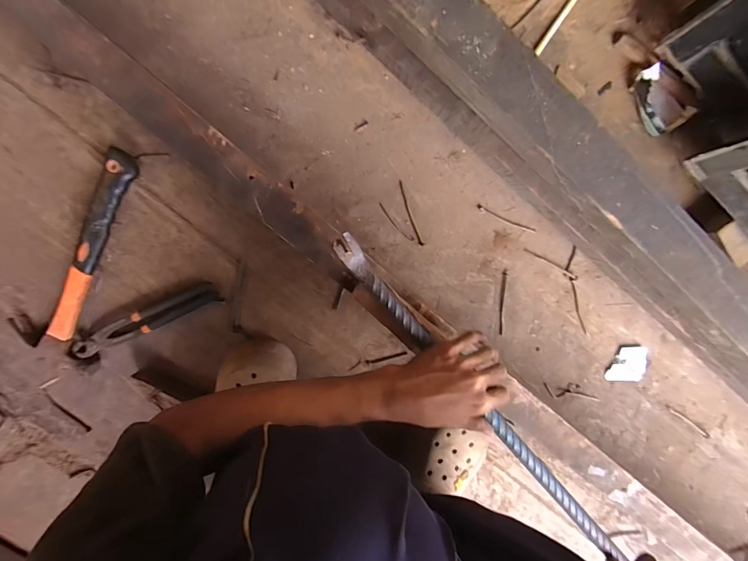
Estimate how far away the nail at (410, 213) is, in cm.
51.8
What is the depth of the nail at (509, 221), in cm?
53.2
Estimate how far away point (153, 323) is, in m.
0.504
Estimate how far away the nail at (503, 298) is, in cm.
54.3
